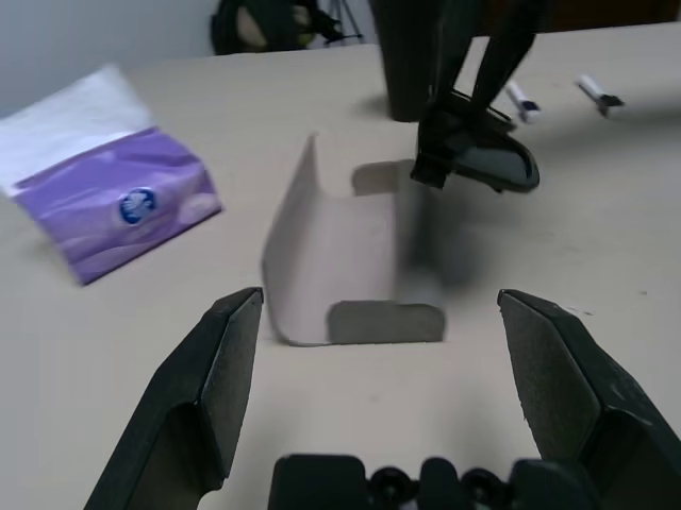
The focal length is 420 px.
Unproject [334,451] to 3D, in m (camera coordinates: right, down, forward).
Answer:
(-0.003, 0.076, 0.166)

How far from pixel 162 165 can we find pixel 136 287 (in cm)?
9.5

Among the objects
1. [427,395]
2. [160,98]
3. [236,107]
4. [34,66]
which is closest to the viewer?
[427,395]

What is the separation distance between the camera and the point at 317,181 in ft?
1.13

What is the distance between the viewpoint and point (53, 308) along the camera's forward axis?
276 mm

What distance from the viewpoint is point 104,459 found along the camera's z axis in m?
0.18

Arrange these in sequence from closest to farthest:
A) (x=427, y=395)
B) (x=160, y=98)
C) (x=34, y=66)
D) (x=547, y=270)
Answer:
1. (x=427, y=395)
2. (x=547, y=270)
3. (x=160, y=98)
4. (x=34, y=66)

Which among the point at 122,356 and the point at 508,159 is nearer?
the point at 508,159

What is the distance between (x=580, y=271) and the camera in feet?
0.73

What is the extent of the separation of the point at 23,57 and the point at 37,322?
132.5 cm

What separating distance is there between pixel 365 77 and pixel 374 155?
0.29 metres

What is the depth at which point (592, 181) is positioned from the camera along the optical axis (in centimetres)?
29.0

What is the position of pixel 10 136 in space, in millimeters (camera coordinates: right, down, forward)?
(-229, -86, 285)

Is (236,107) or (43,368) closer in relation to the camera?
(43,368)

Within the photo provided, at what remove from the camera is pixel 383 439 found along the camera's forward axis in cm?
16.6

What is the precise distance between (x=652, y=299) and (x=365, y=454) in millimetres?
155

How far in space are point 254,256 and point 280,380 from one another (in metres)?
0.11

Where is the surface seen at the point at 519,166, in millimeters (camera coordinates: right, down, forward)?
(82, -43, 192)

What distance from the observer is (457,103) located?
189mm

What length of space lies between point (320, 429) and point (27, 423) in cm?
14.9

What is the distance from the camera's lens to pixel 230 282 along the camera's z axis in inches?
10.56

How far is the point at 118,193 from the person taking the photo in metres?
0.29

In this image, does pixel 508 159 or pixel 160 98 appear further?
pixel 160 98
